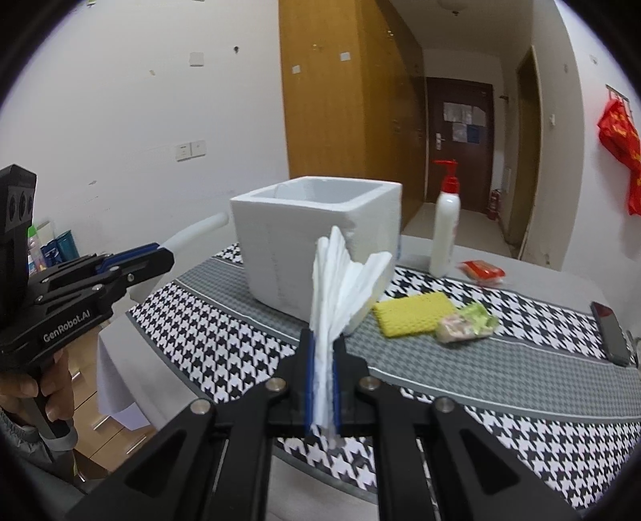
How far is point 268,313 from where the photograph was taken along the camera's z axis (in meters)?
0.35

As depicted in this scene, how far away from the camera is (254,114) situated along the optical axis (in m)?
1.24

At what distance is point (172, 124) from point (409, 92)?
229.2 cm

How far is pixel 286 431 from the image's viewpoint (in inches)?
2.54

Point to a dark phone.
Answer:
[611,337]

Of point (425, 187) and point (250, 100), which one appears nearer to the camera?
point (250, 100)

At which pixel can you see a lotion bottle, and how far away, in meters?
(446,237), 0.358 meters

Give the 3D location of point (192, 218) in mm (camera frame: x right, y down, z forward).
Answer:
(-659, -280, 1120)

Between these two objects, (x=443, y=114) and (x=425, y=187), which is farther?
(x=425, y=187)

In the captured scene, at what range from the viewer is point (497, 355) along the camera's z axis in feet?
0.78

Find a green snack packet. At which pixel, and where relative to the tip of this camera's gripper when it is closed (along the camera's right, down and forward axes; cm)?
(467, 323), offset (17.6, 2.5, 12.6)

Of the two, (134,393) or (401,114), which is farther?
(401,114)

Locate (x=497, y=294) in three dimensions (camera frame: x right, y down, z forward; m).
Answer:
(0.300, 0.037, 0.337)

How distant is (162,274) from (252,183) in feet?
4.62

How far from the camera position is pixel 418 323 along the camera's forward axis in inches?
11.29

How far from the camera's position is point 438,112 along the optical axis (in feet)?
9.02

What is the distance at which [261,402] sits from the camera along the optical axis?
67 millimetres

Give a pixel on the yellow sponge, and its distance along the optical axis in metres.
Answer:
[413, 315], 0.299 metres

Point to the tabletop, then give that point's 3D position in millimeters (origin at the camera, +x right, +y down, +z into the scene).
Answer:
(501,381), at (207, 124, 204)

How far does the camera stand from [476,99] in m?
2.31

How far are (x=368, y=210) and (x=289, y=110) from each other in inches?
62.43
